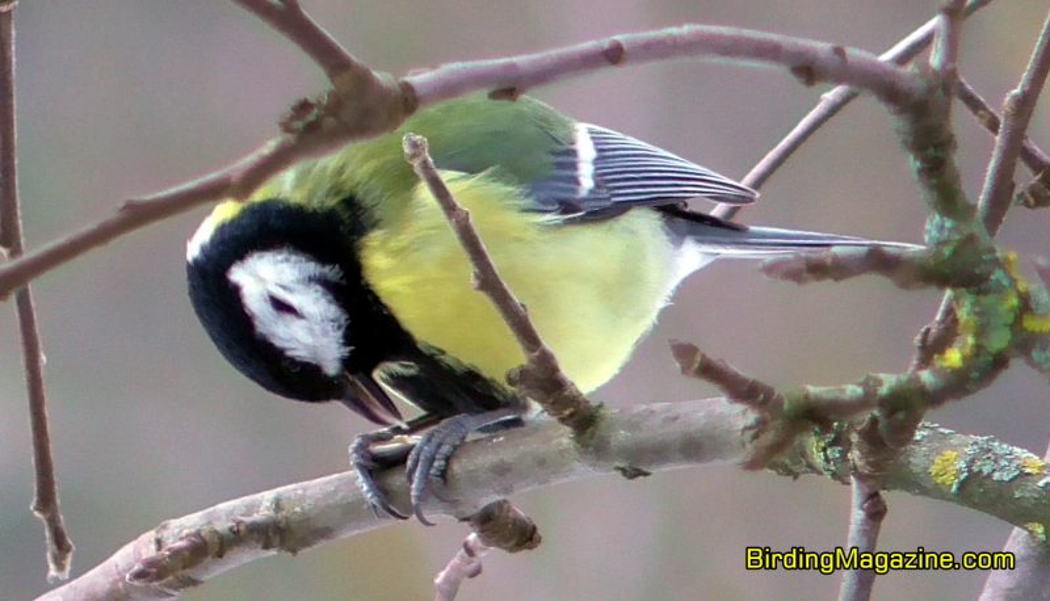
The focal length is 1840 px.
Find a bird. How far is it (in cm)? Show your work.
Position in the image: (407, 273)
Opposite edges: (208, 326), (890, 242)
Size in pixels = √((890 - 208)² + (326 - 242)²) = 687 px
Physical size ≈ 11.6 cm
Distance from the camera = focal length × physical size / size in pixels = 1840 × 11.6 / 687 = 31.1 cm
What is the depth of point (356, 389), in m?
0.318
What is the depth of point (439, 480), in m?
0.267
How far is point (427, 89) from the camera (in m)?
0.178
